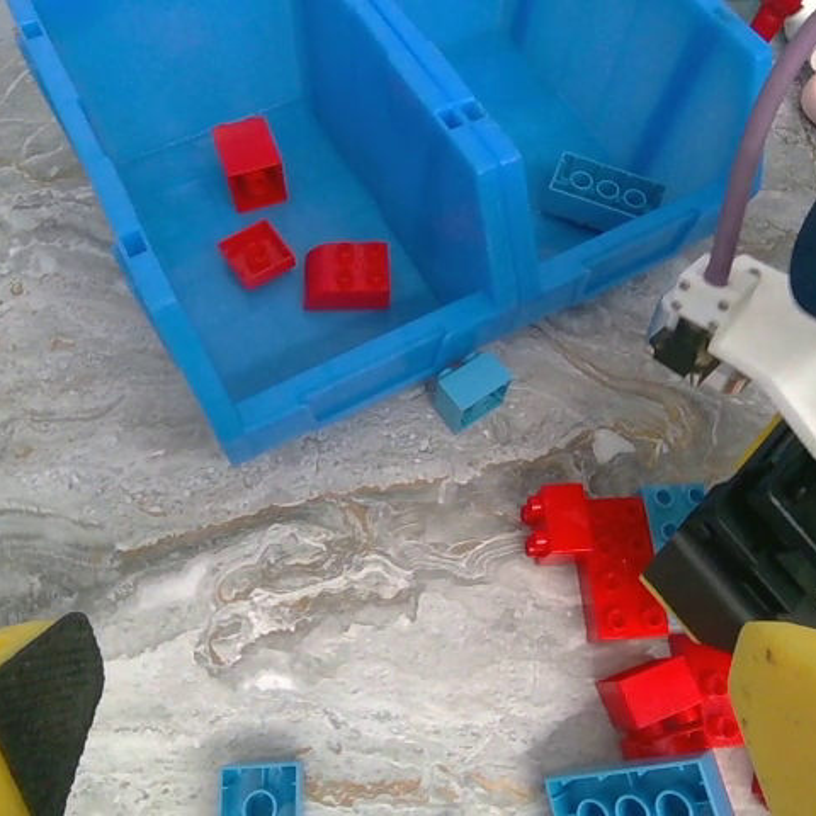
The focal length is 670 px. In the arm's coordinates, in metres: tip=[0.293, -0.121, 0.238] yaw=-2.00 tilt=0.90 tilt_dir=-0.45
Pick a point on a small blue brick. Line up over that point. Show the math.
Small blue brick: pixel (470, 391)
Going straight down, the gripper lands at: (398, 709)
Gap right in the image ≈ 0.034 m
Gap up in the image ≈ 0.140 m
Image right, in the arm's axes = (cos(yaw), sin(yaw)) = (cos(-2.00), sin(-2.00)) = (-0.416, -0.909)
Image up, in the arm's axes = (-sin(yaw), cos(yaw)) = (0.909, -0.416)
Move = gap right * image right + gap up * image up = 0.034 * (-0.416, -0.909) + 0.140 * (0.909, -0.416) = (0.113, -0.089) m
New position = tip + move = (0.293, -0.121) + (0.113, -0.089) = (0.406, -0.210) m
Distance to move = sqrt(0.113^2 + (-0.089)^2) = 0.144 m
Lined up before moving (within 0.02 m)? 0.144 >= 0.02, so no
